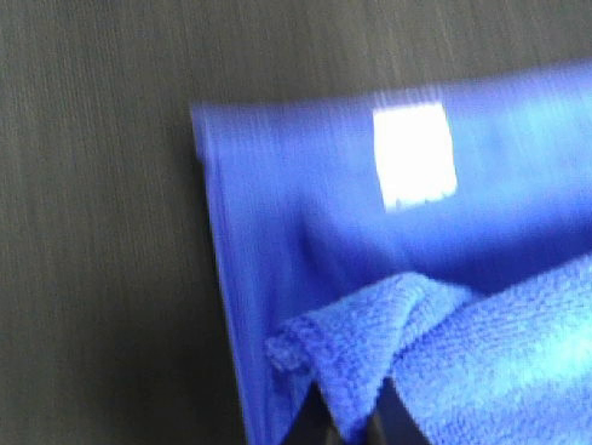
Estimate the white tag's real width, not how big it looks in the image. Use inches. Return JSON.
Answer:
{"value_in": 1}
